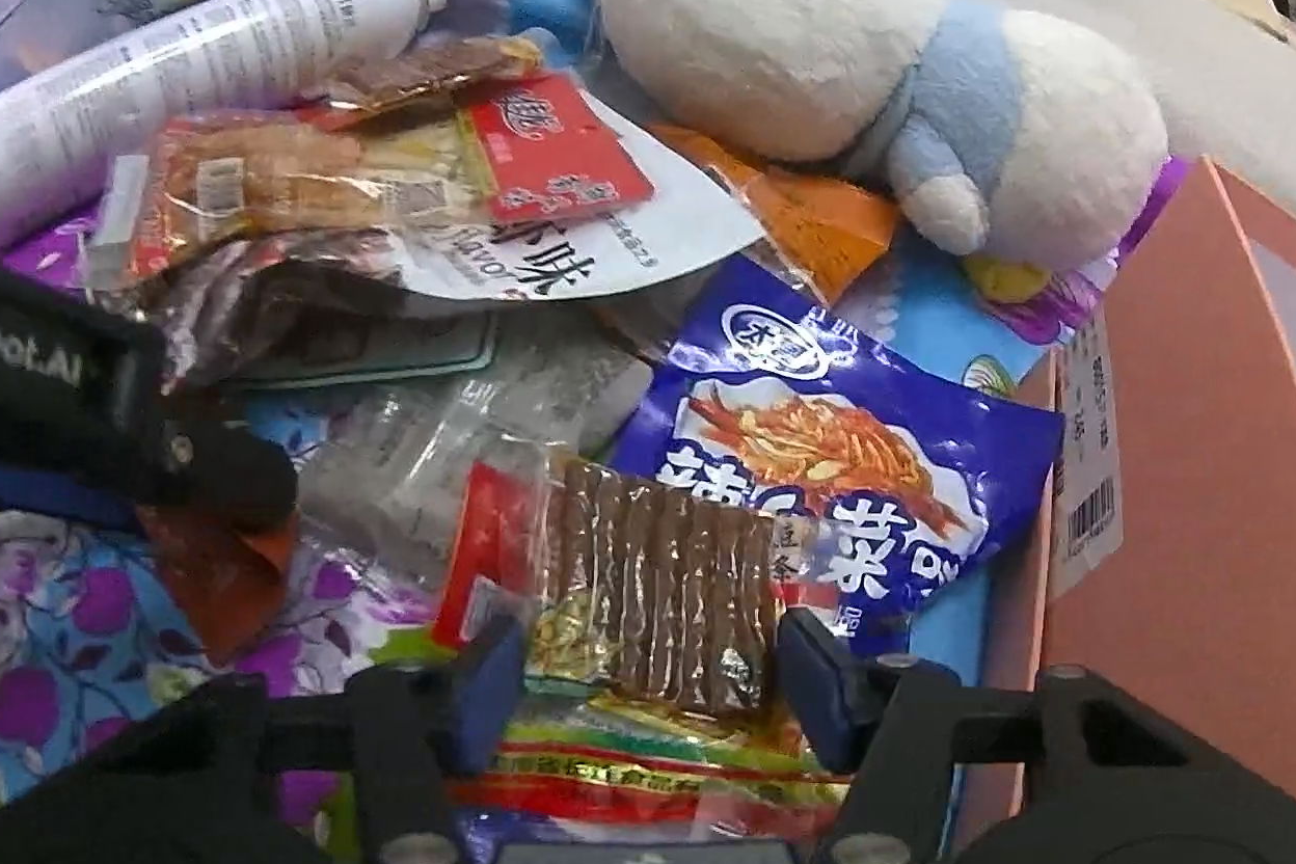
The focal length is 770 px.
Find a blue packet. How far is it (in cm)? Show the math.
Pixel: (776, 408)
Endpoints: (659, 368), (992, 553)
Span in pixels = √((992 - 659)² + (553 - 368)²) = 381 px
True span ≈ 10.4 cm
Distance from the camera = focal length × true span / span in pixels = 770 × 10.4 / 381 = 21.0 cm
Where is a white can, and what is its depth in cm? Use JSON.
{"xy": [31, 155], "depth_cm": 19.6}
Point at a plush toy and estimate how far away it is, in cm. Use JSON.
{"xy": [776, 23], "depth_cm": 22.7}
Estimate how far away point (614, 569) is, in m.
0.166
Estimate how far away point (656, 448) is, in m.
0.201
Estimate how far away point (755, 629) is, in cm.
16.2
